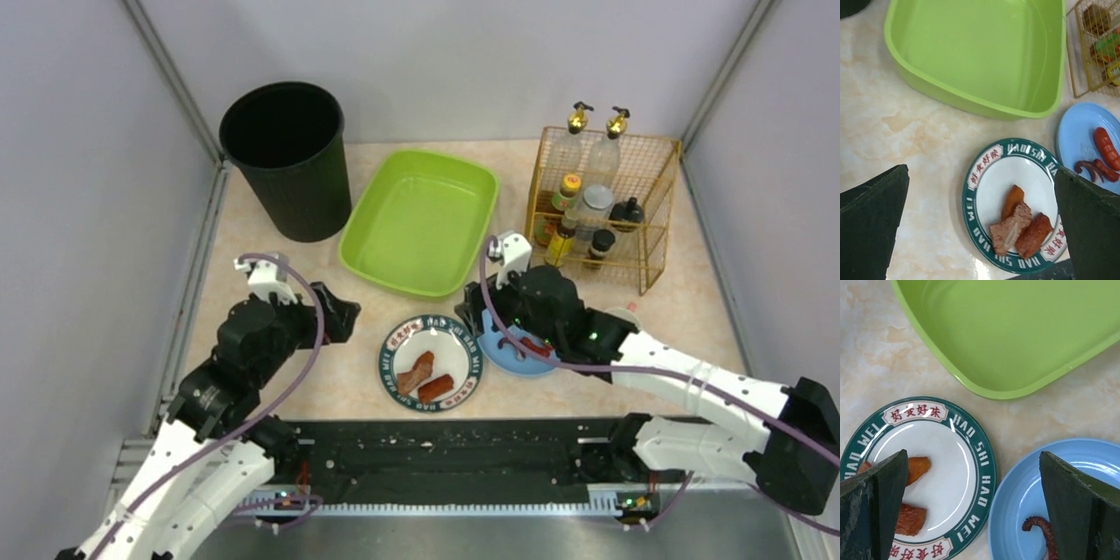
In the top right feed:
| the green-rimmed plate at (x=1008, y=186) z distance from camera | 403 millimetres |
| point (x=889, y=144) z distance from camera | 348 millimetres |
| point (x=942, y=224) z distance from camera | 347 millimetres |
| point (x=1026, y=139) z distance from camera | 418 millimetres |
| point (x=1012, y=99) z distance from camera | 456 millimetres |
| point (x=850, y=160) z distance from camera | 323 millimetres |
